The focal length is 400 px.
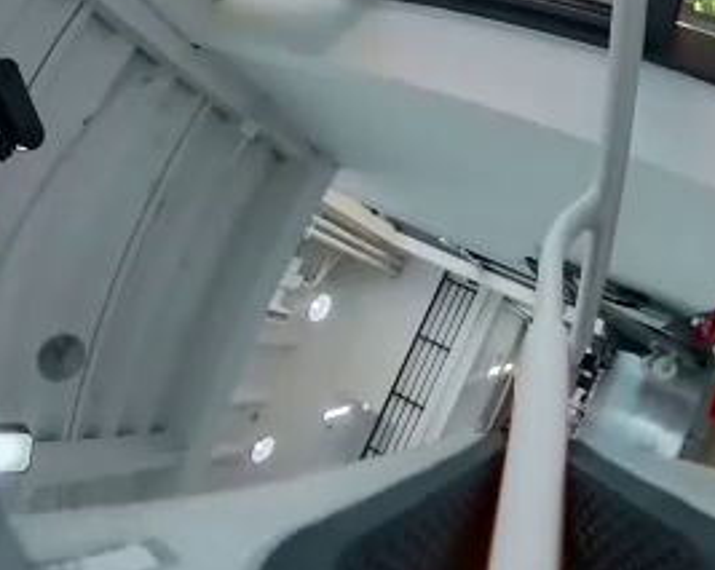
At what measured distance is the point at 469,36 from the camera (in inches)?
32.71

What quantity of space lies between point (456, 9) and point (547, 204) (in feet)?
2.14

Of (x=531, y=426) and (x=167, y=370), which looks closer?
(x=531, y=426)

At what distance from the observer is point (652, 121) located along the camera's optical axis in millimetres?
598

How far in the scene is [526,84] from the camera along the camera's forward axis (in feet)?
2.44

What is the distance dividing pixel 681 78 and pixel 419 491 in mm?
914

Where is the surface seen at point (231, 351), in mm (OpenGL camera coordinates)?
(-739, -385, -2530)

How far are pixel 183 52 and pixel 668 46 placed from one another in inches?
66.84

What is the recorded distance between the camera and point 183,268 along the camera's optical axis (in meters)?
2.26

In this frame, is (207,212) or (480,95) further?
(207,212)

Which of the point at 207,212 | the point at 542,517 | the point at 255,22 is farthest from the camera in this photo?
the point at 207,212

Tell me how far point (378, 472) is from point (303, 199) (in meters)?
2.38

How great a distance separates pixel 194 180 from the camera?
207.5cm

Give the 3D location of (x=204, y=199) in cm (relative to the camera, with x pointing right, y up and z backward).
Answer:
(-79.3, 41.5, -217.6)

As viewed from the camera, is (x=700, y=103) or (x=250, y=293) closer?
(x=700, y=103)

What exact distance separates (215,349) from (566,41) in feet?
7.90

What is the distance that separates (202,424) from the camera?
8.415 feet

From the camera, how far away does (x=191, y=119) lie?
1.90 metres

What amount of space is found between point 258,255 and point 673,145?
222.2cm

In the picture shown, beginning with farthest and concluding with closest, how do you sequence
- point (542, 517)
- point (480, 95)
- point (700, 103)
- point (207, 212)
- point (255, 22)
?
point (207, 212), point (255, 22), point (480, 95), point (700, 103), point (542, 517)

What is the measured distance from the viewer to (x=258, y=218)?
96.84 inches

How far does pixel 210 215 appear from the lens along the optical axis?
223.9cm

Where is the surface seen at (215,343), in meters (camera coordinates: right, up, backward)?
(-0.837, -0.342, -2.545)
